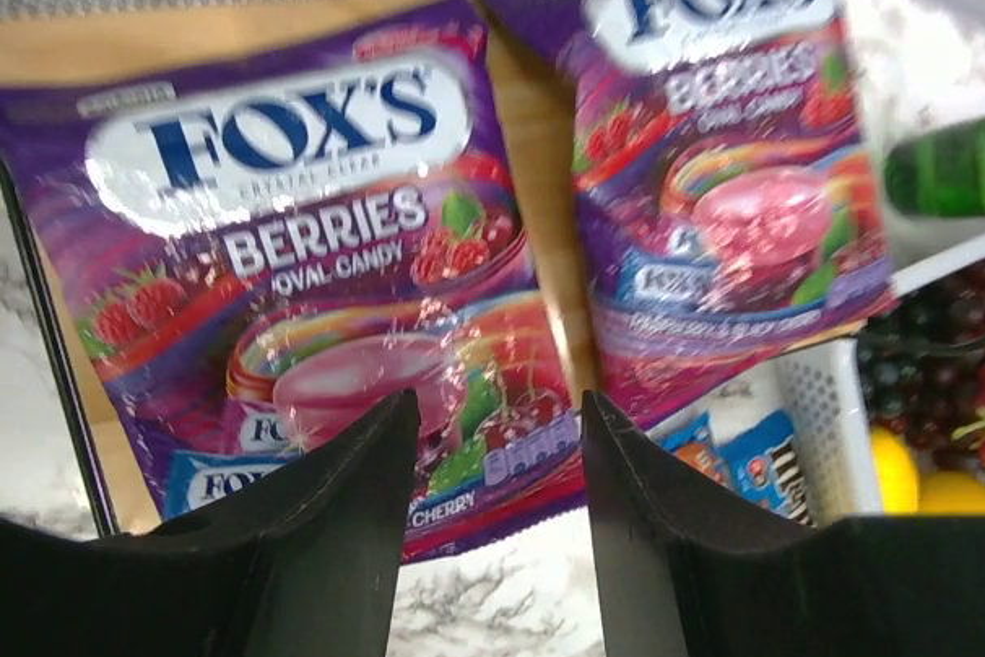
1. If each half of the frame held a separate inventory, which half's inventory, right or left, would contain the purple candy bag at <283, 236>?
left
2. If the image were mistakenly rotated a full 360 degrees, which side of centre would the round yellow fruit at <948, 491> land on, right or left?
right
3. Laying a cloth over one half of the frame, left or right, which half leaves the part of the purple candy bag at <283, 236> uncovered?
right
4. Suppose a hand presses on the camera-view left side of the round yellow fruit at <948, 491> and shoves it sideways; will the round yellow fruit at <948, 491> go away from the gripper or toward the gripper?
away from the gripper
